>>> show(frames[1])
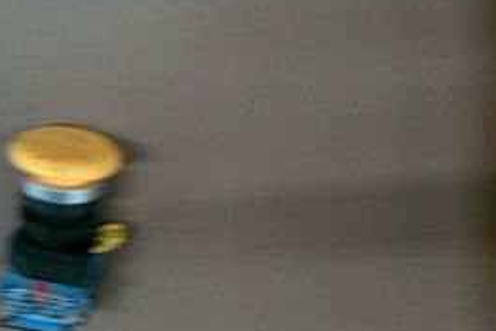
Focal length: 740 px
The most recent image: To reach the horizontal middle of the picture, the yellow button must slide right.
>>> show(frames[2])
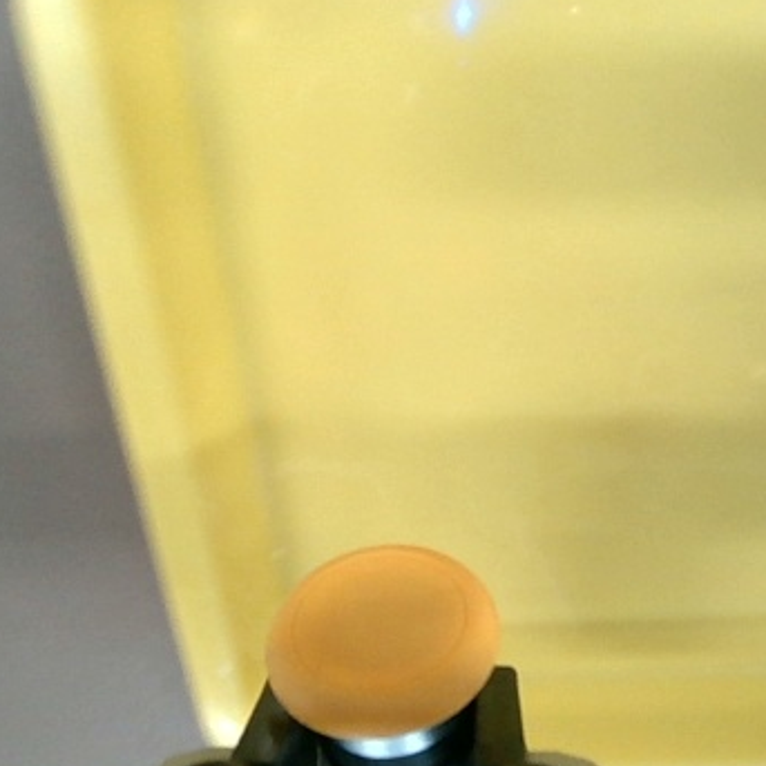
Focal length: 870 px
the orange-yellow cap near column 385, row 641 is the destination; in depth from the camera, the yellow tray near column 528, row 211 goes closer
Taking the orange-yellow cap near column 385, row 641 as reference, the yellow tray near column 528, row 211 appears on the right side in the photo.
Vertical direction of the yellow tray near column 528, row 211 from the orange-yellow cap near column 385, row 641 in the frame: up
